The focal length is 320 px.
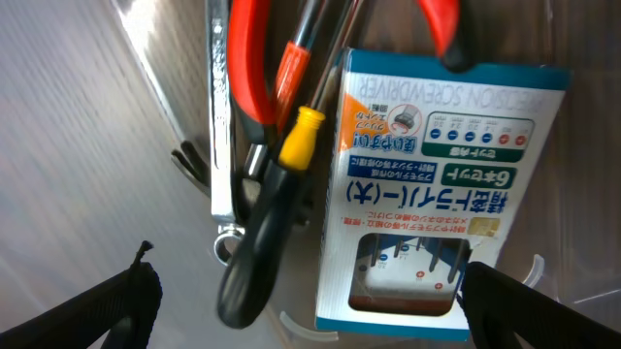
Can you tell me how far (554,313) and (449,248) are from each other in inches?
2.79

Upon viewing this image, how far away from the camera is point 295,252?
0.172m

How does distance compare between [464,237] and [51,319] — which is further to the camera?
[464,237]

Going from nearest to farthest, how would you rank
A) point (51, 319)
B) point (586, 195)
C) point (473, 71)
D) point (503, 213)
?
point (51, 319) → point (473, 71) → point (503, 213) → point (586, 195)

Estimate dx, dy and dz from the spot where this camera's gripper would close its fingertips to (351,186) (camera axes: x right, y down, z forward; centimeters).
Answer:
(1.8, -3.0, 3.0)

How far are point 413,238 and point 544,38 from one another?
0.318 feet

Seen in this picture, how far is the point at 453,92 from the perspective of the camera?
11.1 cm

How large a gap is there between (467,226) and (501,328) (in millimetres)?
59

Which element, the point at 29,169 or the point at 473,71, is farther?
the point at 29,169

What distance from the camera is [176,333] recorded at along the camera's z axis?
0.202 meters

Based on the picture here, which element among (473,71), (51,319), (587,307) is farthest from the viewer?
(587,307)

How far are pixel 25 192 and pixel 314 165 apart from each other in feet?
0.505

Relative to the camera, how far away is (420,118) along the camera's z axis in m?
0.114

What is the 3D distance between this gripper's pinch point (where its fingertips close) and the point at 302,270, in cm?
8.5

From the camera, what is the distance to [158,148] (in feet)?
0.498

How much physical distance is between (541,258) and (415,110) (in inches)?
4.85

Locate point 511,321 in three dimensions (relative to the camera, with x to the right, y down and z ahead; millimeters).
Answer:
(48, 35, 73)

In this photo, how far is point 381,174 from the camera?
122 mm

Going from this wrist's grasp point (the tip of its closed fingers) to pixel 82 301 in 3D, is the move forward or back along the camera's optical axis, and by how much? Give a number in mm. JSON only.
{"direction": "back", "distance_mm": 26}

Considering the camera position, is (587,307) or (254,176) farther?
(587,307)

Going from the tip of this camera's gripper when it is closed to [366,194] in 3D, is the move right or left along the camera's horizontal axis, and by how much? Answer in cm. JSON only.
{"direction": "right", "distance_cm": 2.4}

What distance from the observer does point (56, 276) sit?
0.187 m

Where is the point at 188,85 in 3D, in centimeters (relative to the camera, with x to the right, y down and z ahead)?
(-5.3, -3.9, 13.9)

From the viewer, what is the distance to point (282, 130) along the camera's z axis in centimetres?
12.4

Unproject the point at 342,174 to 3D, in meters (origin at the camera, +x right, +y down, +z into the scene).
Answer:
(0.014, 0.000, 0.124)

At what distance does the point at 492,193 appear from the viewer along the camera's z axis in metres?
0.124

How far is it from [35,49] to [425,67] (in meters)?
0.162
